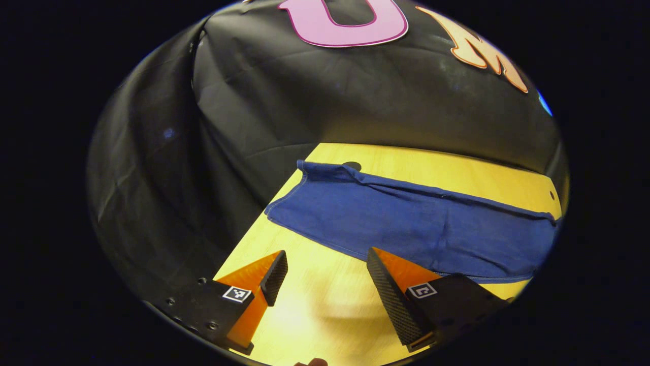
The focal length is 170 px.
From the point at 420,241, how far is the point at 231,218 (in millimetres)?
505

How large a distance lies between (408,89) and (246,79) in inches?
14.16

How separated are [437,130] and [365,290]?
1.177 feet

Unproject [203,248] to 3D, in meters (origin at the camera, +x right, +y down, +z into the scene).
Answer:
(-0.357, 0.207, 0.345)

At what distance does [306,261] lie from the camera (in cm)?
20.9

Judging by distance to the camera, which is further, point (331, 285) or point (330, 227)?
point (330, 227)

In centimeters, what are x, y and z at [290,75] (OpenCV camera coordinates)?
(-7.3, -26.4, 26.1)

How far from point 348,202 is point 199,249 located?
0.443m

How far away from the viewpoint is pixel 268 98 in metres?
0.311

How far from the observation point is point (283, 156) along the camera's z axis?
0.422m

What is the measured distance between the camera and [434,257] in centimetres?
16.3

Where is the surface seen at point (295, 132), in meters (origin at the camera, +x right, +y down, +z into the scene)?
(-0.072, -0.149, 0.372)

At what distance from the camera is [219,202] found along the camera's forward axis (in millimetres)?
415

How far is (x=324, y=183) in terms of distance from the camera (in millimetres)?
324

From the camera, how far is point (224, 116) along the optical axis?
0.339 meters

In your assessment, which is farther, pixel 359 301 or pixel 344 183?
pixel 344 183

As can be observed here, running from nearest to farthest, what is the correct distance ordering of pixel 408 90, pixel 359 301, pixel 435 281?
pixel 435 281 < pixel 359 301 < pixel 408 90

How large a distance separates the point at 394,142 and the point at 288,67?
0.984 feet

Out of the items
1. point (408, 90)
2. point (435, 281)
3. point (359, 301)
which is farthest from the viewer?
point (408, 90)

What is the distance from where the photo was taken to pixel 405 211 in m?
0.233

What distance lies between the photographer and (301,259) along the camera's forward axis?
21.2 centimetres

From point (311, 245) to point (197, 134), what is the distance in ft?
1.426

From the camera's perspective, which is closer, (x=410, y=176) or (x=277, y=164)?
(x=410, y=176)
